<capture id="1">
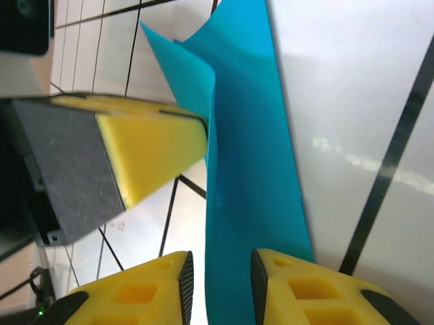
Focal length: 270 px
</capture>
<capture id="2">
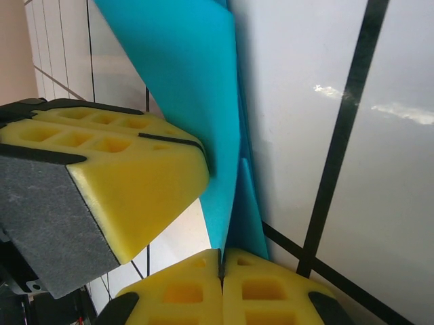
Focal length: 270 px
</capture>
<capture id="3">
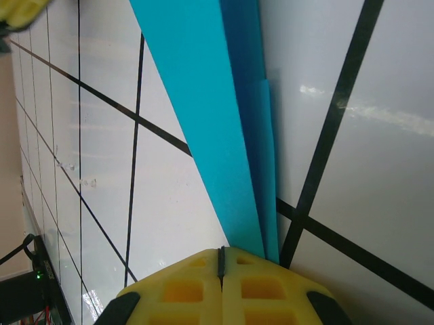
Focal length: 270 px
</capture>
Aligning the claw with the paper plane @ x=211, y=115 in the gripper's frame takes 0.00m to the left and 0.05m up.
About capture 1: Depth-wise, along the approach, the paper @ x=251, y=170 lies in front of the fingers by 0.03m.
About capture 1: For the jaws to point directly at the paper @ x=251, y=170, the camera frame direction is up.
